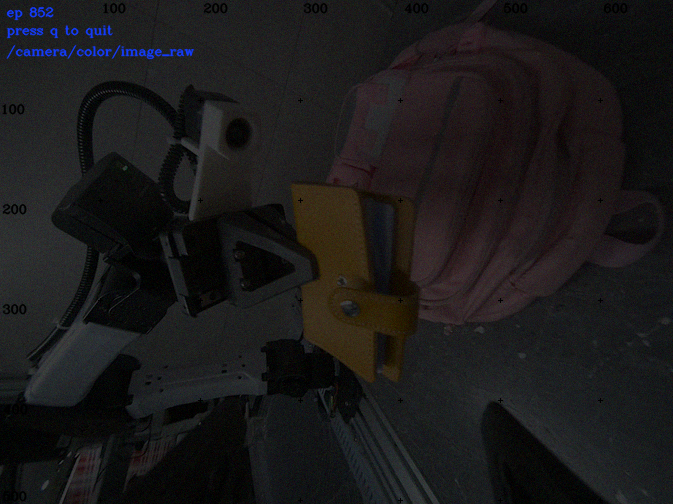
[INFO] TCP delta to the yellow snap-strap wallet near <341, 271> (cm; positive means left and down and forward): [1, -1, 8]
